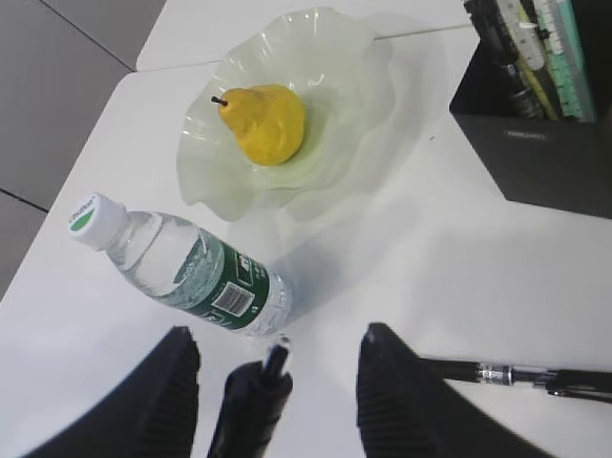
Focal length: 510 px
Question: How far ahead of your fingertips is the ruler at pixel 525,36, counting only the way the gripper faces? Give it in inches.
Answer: 7.4 in

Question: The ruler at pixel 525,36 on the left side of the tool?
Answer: No

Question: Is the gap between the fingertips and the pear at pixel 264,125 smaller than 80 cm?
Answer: Yes

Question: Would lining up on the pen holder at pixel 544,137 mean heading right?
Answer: Yes

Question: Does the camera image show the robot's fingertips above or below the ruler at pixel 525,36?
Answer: Below

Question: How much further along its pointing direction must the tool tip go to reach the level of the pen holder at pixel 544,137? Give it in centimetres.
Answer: 14.2 cm

